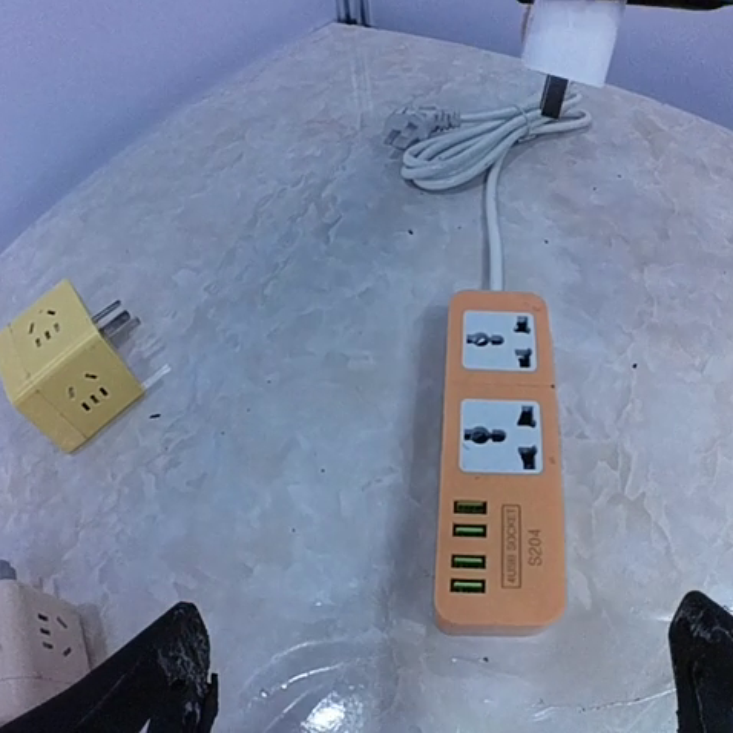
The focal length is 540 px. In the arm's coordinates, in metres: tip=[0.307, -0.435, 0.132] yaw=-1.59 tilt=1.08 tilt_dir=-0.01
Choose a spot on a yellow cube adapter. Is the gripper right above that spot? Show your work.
Yellow cube adapter: pixel (66, 379)
Going straight down, the gripper lands at: (440, 672)
Offset right in the image ≈ -0.179 m
Offset up in the image ≈ 0.114 m
Image right, in the arm's axes = (cos(yaw), sin(yaw)) = (cos(-1.59), sin(-1.59)) = (-0.019, -1.000)
Image up, in the arm's axes = (-sin(yaw), cos(yaw)) = (1.000, -0.019)
Move = offset right · image right + offset up · image up = -0.179 · (-0.019, -1.000) + 0.114 · (1.000, -0.019) = (0.117, 0.177) m
Goal = tip + move = (0.307, -0.435) + (0.117, 0.177) = (0.424, -0.258) m
Distance to move = √(0.117² + 0.177²) = 0.212 m
Lined up (within 0.02 m)? 0.212 ≥ 0.02, so no
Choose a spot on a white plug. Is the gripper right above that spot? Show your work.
White plug: pixel (571, 31)
Going straight down, the gripper lands at: (440, 672)
Offset right in the image ≈ 0.043 m
Offset up in the image ≈ 0.142 m
Image right, in the arm's axes = (cos(yaw), sin(yaw)) = (cos(-1.59), sin(-1.59)) = (-0.019, -1.000)
Image up, in the arm's axes = (-sin(yaw), cos(yaw)) = (1.000, -0.019)
Move = offset right · image right + offset up · image up = 0.043 · (-0.019, -1.000) + 0.142 · (1.000, -0.019) = (0.141, -0.046) m
Goal = tip + move = (0.307, -0.435) + (0.141, -0.046) = (0.448, -0.481) m
Distance to move = √(0.141² + (-0.046)²) = 0.148 m
Lined up (within 0.02 m)? 0.148 ≥ 0.02, so no
